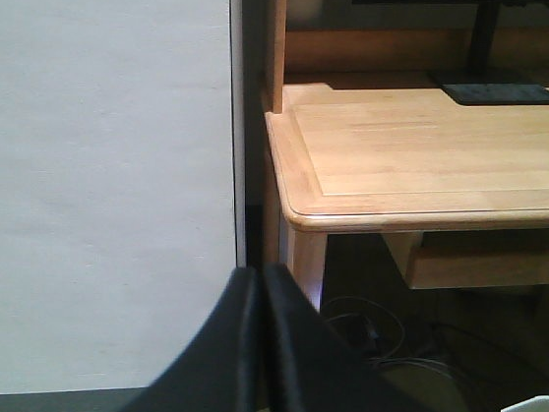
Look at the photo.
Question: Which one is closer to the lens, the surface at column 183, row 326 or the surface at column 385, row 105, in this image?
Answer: surface at column 385, row 105

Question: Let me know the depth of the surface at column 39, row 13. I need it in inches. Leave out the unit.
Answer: 25.6

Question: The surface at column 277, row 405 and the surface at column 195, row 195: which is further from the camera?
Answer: surface at column 195, row 195

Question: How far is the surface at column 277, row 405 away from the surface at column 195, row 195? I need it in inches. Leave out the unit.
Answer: 29.6

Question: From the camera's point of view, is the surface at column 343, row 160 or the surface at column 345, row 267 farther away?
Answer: surface at column 345, row 267

